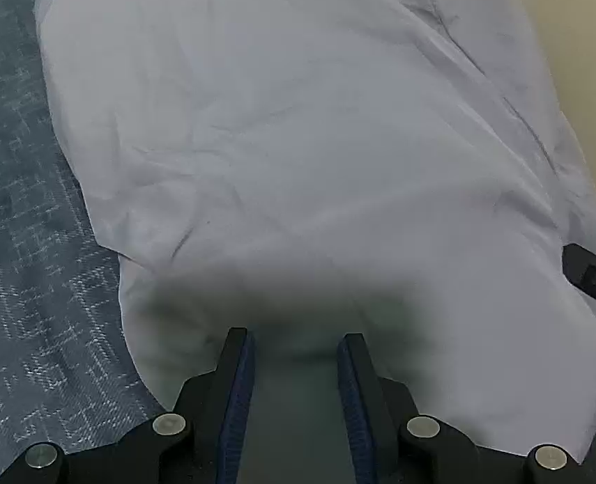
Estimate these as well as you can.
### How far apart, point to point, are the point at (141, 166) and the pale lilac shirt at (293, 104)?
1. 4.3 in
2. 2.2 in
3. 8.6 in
2

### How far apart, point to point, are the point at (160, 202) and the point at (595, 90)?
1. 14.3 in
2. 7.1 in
1

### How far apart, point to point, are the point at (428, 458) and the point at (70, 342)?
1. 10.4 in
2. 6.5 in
2

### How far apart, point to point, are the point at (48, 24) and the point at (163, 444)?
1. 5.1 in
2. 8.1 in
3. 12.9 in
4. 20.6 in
2

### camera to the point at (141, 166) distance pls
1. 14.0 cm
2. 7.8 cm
1

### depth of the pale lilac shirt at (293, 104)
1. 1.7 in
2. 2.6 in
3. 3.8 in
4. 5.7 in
4

